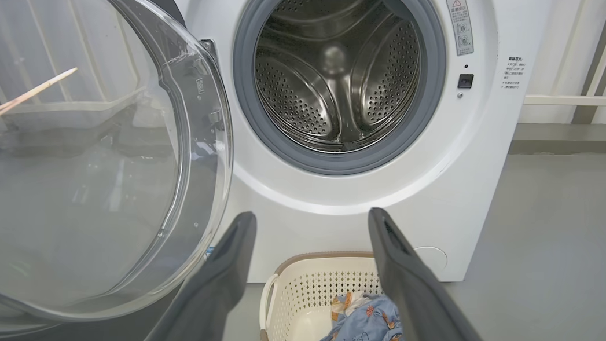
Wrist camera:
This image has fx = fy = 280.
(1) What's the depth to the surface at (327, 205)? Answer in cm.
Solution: 55.5 centimetres
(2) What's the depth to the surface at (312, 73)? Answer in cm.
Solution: 75.2 centimetres
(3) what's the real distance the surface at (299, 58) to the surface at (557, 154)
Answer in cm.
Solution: 128.6 centimetres
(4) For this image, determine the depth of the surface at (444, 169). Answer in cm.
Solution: 48.6 centimetres
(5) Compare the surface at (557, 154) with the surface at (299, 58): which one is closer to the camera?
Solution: The surface at (299, 58)
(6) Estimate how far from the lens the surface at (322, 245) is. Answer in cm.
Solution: 58.6 centimetres
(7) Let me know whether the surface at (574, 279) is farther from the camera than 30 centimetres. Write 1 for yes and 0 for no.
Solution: 1
